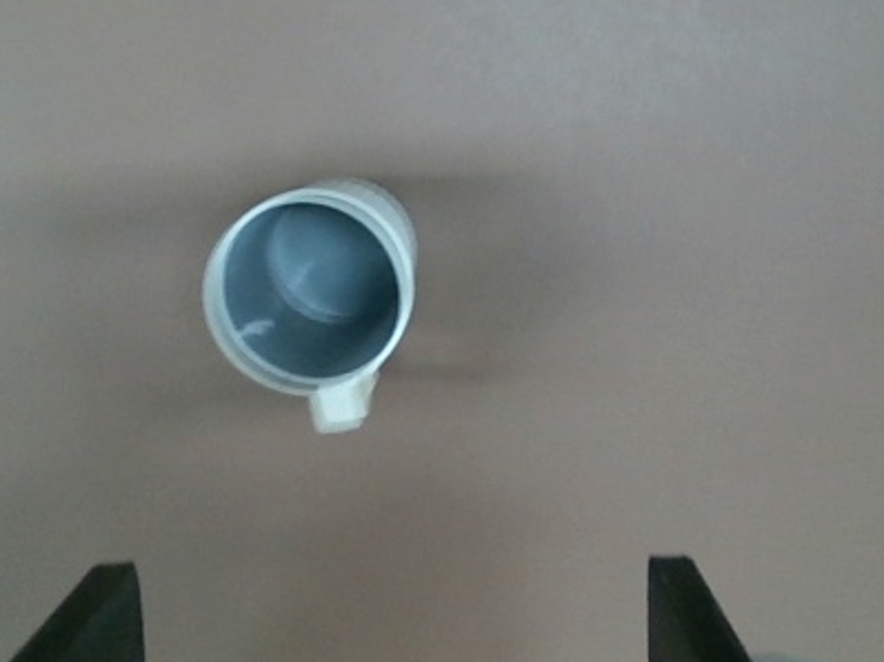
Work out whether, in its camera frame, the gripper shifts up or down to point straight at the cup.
up
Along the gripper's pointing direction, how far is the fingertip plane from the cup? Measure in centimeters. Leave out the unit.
28.4
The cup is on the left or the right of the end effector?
left
